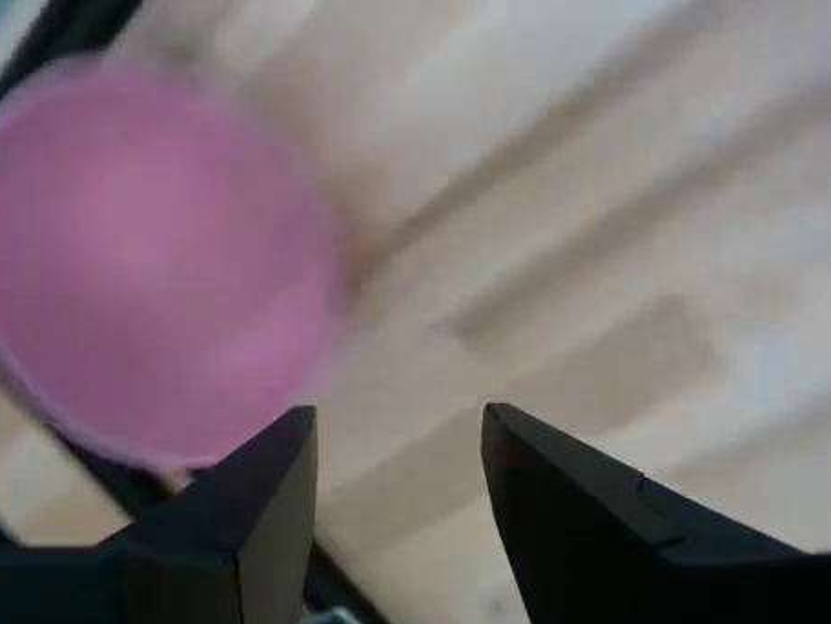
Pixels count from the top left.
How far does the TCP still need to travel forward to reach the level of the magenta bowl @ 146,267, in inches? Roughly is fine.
Looks like 7 in.
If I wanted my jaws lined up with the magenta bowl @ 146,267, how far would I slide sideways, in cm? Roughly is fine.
10 cm left, approximately.
